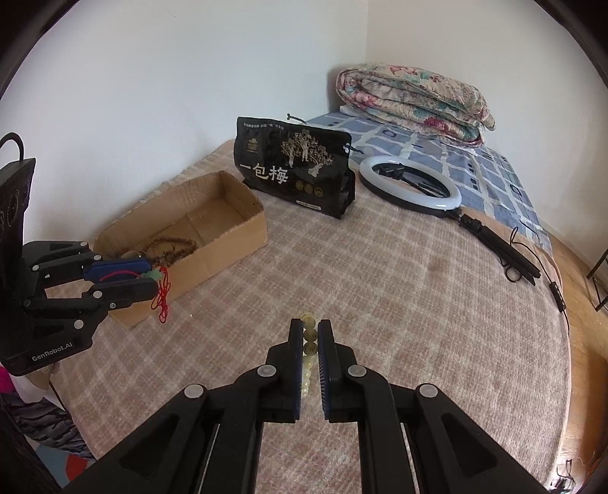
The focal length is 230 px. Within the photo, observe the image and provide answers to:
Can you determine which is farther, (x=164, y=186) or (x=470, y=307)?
(x=164, y=186)

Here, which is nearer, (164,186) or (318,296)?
(318,296)

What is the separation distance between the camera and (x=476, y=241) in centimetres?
36.2

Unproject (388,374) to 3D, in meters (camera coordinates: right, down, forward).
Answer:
(0.088, 0.119, 0.220)

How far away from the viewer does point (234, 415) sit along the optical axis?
0.185 ft

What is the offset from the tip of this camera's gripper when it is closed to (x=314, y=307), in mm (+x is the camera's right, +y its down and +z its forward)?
(9, 15, 146)

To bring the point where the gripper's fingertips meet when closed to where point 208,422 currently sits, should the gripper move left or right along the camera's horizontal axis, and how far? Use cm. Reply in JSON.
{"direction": "left", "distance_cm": 3.4}

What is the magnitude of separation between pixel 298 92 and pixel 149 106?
2.014 feet

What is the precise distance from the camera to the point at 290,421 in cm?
6.6

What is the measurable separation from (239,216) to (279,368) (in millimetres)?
331

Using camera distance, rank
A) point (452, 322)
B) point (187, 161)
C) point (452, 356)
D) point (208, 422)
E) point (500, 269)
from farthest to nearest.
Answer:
point (187, 161)
point (500, 269)
point (452, 322)
point (452, 356)
point (208, 422)

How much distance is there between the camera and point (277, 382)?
0.07 meters

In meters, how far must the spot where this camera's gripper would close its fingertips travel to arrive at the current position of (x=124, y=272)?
0.15

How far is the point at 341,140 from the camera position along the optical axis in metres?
0.30

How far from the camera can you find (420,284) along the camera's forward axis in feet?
0.98

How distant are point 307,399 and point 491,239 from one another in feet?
1.39

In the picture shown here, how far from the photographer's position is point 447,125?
75.5cm

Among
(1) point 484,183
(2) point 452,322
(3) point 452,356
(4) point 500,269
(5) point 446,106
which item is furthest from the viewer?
(5) point 446,106

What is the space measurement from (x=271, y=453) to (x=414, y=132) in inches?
45.62

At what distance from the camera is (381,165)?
52.9cm

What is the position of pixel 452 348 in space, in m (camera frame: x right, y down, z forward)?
(0.179, 0.104, 0.233)

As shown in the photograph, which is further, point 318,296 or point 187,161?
point 187,161

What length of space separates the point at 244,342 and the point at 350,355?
18.2 cm

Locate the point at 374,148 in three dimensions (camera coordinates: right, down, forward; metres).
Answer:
(0.210, -0.352, 0.630)

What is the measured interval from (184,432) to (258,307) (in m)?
0.23

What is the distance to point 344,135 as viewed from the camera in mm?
293

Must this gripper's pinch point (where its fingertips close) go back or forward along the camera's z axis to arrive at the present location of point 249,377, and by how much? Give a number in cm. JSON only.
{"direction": "back", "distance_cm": 5.5}
